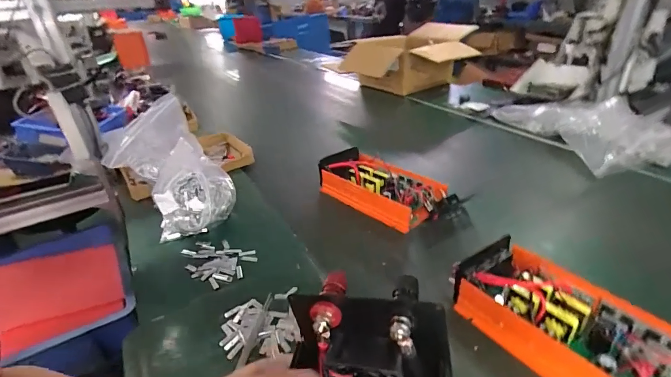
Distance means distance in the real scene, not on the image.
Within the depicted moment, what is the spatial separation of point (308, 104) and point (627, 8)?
3.900 feet

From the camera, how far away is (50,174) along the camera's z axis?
91.5 cm

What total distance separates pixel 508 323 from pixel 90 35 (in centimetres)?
235.7

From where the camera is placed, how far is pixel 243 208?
83.0cm

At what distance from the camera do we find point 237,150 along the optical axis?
1043mm

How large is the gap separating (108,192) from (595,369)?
40.19 inches

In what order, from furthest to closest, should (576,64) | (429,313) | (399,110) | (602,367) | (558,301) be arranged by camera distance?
(399,110), (576,64), (558,301), (602,367), (429,313)

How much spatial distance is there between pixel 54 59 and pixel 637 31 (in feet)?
4.68

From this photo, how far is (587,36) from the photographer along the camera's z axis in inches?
47.70

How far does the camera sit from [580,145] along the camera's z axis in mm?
893

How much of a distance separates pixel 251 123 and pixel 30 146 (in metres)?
1.07

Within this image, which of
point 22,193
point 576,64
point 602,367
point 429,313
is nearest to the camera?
point 429,313

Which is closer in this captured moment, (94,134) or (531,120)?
(94,134)

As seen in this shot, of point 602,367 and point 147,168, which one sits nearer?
point 602,367

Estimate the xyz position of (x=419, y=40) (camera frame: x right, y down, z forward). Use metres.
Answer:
(0.385, -0.681, 1.643)

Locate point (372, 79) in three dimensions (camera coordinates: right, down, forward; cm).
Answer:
(16.6, -49.3, 162.4)

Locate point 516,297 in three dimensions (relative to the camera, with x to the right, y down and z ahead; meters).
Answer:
(0.251, 0.151, 0.496)

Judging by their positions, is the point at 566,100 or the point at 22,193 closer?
the point at 22,193

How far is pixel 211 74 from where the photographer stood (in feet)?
6.12

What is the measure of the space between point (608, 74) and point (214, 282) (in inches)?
47.68

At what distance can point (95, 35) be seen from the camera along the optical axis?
1.93m

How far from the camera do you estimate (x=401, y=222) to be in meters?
0.72

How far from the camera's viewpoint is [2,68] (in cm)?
163.7
